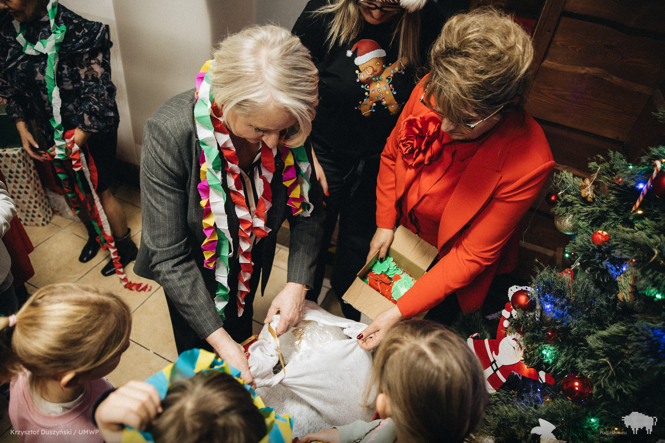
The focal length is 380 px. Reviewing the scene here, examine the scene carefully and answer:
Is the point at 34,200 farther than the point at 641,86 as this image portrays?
Yes

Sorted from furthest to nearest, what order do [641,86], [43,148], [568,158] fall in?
[43,148] → [568,158] → [641,86]

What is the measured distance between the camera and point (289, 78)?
1.09 metres

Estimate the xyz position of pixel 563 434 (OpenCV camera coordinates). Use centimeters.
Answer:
(69, 64, 113)

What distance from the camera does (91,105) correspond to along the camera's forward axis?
2.11 metres

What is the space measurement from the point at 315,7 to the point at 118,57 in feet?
5.72

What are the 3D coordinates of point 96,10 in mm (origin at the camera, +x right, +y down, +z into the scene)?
(-1570, -1409, 2508)

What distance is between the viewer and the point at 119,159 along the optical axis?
10.4 feet

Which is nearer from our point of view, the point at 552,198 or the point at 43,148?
the point at 552,198

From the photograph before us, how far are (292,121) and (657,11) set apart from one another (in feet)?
5.50

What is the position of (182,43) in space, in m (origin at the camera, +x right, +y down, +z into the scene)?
(-0.95, -1.12, 2.37)

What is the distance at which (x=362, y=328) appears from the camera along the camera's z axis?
1.55 metres

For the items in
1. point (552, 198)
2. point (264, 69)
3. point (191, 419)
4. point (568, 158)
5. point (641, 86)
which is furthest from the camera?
point (568, 158)

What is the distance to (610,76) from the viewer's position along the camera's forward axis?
1782 millimetres

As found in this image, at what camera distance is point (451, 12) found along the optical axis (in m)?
1.99

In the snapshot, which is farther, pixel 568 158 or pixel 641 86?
pixel 568 158

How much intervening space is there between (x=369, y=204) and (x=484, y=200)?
0.82m

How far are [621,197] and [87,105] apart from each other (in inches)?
98.9

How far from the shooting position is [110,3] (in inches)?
96.0

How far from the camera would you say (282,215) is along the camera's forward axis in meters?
1.48

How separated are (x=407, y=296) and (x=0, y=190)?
163 cm

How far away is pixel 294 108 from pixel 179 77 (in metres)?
1.80

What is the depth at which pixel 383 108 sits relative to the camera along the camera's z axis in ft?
5.67
